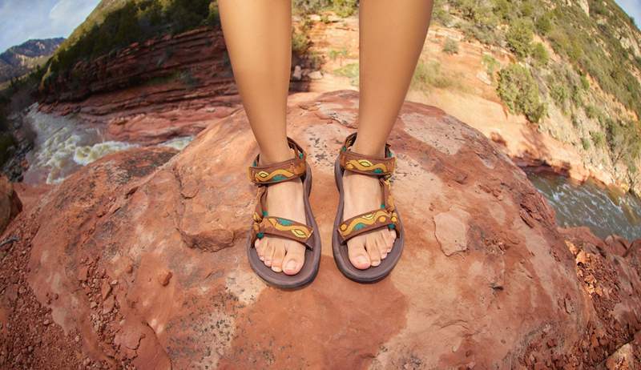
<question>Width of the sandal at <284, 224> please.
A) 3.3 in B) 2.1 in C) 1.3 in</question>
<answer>A)</answer>
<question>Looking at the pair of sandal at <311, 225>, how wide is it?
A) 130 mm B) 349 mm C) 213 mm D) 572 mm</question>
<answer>C)</answer>
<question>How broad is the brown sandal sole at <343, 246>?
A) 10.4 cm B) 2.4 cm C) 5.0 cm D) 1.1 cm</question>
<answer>A)</answer>
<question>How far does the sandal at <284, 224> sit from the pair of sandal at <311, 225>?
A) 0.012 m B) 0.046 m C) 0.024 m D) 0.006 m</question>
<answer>B)</answer>
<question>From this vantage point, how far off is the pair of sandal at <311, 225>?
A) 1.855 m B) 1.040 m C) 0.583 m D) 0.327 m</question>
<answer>C)</answer>
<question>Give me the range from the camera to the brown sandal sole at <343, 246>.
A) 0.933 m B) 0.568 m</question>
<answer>B)</answer>
